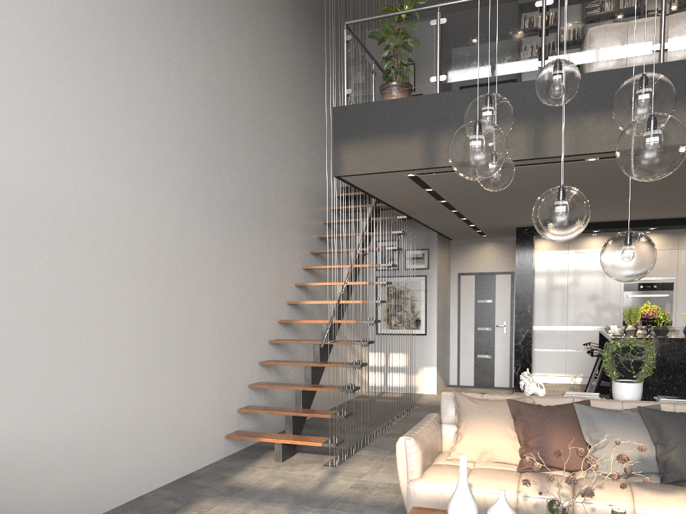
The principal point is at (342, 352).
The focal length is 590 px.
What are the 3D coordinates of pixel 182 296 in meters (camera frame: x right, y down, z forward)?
(-1.40, -0.49, 5.13)

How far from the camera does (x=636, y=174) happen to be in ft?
7.04

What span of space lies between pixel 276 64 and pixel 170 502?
497cm

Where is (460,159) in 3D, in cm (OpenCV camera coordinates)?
(47, -77, 233)

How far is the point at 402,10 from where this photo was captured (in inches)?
205

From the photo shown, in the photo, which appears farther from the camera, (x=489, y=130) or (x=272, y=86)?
(x=272, y=86)

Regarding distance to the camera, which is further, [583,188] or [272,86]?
[272,86]

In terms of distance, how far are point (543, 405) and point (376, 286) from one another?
5.89 metres

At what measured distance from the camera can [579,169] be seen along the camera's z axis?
503cm

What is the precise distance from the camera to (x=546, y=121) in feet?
15.0

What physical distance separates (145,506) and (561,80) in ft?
12.7

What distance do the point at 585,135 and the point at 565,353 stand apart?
17.0 ft

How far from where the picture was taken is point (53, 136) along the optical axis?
3.81m

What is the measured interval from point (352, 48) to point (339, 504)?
12.8 feet

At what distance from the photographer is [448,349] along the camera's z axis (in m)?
10.7

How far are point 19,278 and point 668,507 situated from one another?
13.4ft

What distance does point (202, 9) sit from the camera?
5.32m

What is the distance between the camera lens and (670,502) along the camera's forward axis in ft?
11.0

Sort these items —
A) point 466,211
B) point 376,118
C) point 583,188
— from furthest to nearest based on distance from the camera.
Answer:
point 466,211, point 583,188, point 376,118

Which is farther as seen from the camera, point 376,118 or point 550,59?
point 376,118

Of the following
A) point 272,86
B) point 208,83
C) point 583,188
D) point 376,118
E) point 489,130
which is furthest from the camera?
point 272,86

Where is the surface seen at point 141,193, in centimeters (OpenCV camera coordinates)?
(-158, -125, 461)

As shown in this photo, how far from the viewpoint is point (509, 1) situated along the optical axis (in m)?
8.68
